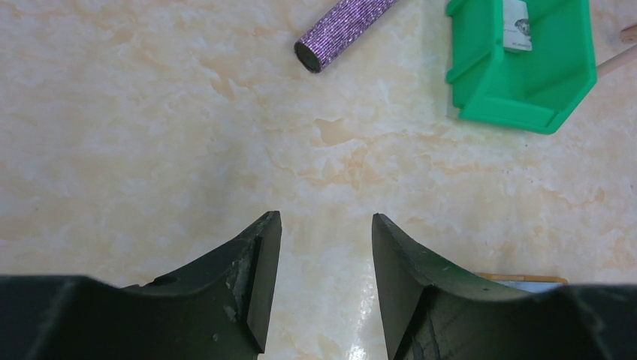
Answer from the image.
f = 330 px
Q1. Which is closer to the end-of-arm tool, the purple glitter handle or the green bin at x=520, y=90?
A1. The purple glitter handle.

